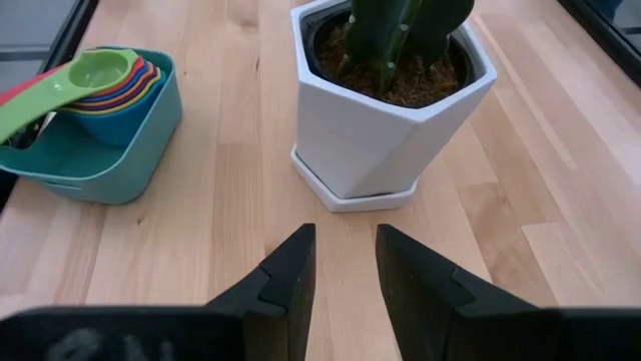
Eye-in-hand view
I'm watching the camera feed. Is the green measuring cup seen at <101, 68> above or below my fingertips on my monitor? above
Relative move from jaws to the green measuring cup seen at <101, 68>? left by 21.2 cm, up by 4.7 cm, forward by 21.6 cm
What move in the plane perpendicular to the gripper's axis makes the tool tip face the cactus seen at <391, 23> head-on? right by 3.0 cm, up by 7.4 cm
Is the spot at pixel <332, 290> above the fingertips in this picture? no
